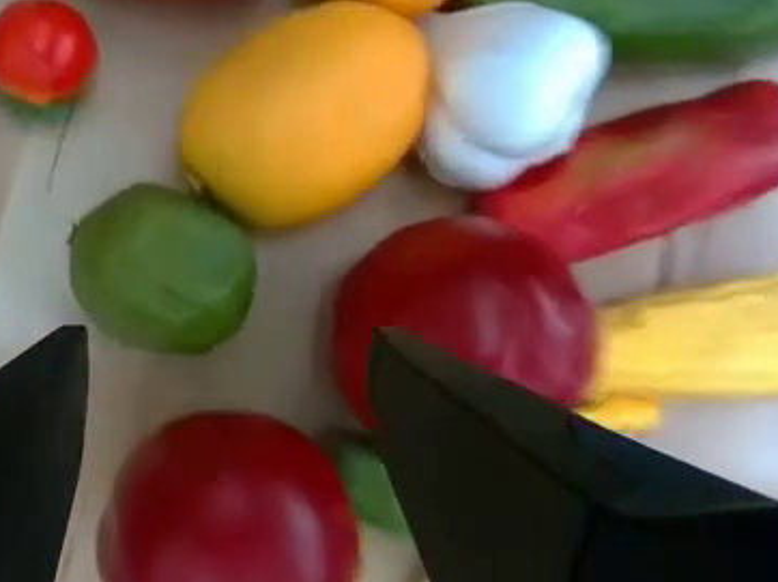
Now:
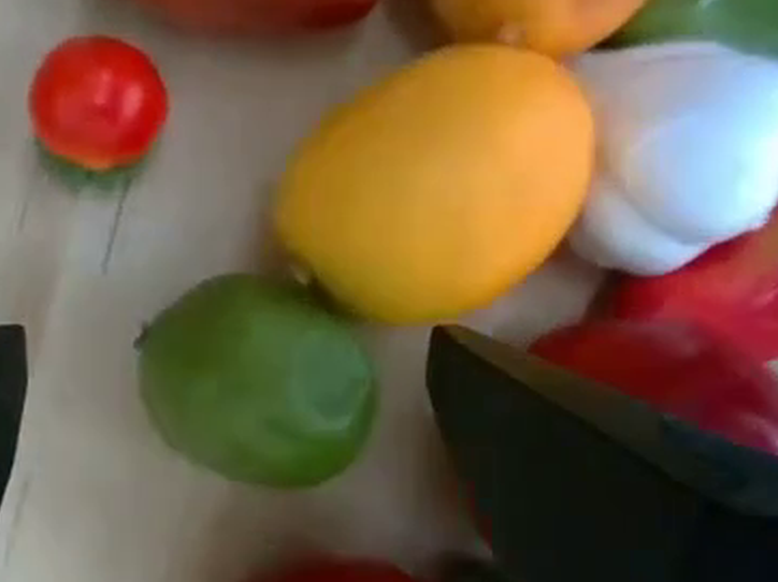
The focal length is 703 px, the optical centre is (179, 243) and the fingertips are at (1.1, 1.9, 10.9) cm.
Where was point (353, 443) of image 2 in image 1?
[235, 310]
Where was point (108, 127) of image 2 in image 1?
[46, 69]
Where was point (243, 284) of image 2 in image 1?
[149, 189]
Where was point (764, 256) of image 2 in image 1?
[577, 177]
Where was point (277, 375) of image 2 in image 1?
[171, 256]
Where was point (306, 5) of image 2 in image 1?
out of view
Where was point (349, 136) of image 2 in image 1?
[228, 72]
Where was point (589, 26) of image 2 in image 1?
out of view
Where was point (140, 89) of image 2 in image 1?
[73, 39]
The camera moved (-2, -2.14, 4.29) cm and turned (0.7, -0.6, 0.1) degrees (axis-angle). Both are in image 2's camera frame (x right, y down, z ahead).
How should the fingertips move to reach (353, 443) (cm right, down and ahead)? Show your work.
Same point in image 1: (235, 310)
Lens distortion: small
Corrected for the turn = (235, 310) rotated by (-0.7, 0.6, -0.1) degrees = (243, 319)
Shift in y = 319 - 443 = -124 px
Pixels from centre = 319 - 243 = 76 px
Depth = (focal length * move down - pixels from centre * move ahead) / shift = (703 * (-2.14) - 76 * 4.29) / (-124) = (-1504.42 - 326.04) / (-124) = -1830.46 / (-124) = 14.8 cm
Right of the camera = (x - centre x) * depth / focal length = (353 - 179) * 14.8 / 703 = 3.7 cm
Down from the camera = (y - centre y) * depth / focal length = (443 - 243) * 14.8 / 703 = 4.2 cm
Offset = (right, down, depth) - fingertips = (3.7, 4.2, 14.8) - (1.1, 1.9, 10.9) = (2.6, 2.3, 3.9) cm
Between the fingers? no
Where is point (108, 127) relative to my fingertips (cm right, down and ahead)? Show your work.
Same point in image 1: (46, 69)
Lens distortion: small
Corrected for the turn = (46, 69) rotated by (-0.7, 0.6, -0.1) degrees = (54, 79)
Shift in x = 54 - 108 = -54 px
Pixels from centre = 54 - 179 = -125 px
Depth = (focal length * move right - pixels from centre * move ahead) / shift = (703 * (-2) - (-125) * 4.29) / (-54) = (-1406 - (-536.25)) / (-54) = -869.75 / (-54) = 16.1 cm
Right of the camera = (x - centre x) * depth / focal length = (108 - 179) * 16.1 / 703 = -1.6 cm
Down from the camera = (y - centre y) * depth / focal length = (127 - 243) * 16.1 / 703 = -2.7 cm
Offset = (right, down, depth) - fingertips = (-1.6, -2.7, 16.1) - (1.1, 1.9, 10.9) = (-2.7, -4.6, 5.2) cm
Between the fingers? no
